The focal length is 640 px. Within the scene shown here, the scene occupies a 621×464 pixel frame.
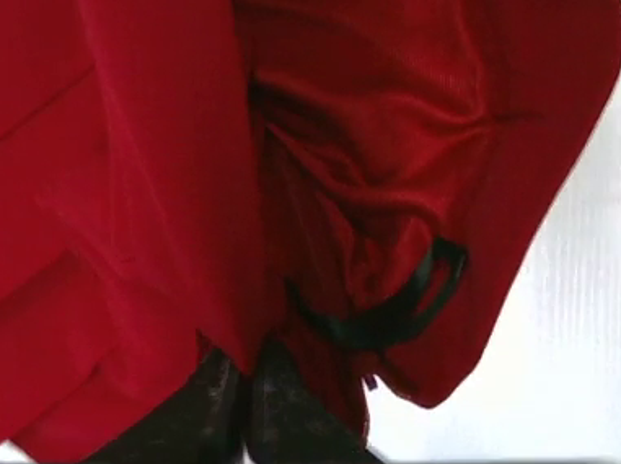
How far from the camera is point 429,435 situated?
283 millimetres

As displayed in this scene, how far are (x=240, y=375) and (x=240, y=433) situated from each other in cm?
2.8

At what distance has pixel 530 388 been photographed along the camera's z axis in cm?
26.4

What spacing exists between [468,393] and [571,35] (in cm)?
14.9

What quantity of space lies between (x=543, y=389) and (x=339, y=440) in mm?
205

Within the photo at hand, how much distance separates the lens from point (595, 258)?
0.245m

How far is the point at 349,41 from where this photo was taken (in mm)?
183

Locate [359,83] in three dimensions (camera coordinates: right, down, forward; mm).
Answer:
(13, -41, 180)

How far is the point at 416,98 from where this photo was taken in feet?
0.591

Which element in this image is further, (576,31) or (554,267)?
(554,267)

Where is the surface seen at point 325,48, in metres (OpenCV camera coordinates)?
(0.004, -0.051, 0.183)

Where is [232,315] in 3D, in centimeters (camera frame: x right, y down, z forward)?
(-1.6, 1.7, 12.7)

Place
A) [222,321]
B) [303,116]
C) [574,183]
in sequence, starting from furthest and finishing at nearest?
1. [574,183]
2. [303,116]
3. [222,321]

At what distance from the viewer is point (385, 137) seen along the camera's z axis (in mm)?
176

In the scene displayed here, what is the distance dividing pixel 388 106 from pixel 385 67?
0.012m

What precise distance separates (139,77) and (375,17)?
83 millimetres

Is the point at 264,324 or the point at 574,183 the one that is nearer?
the point at 264,324

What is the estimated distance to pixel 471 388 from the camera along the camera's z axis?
0.271m

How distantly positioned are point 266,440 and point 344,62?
12.4cm

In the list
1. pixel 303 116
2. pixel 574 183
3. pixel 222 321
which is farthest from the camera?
pixel 574 183

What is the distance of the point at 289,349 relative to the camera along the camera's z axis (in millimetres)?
142

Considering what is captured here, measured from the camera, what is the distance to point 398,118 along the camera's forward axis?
0.178 m
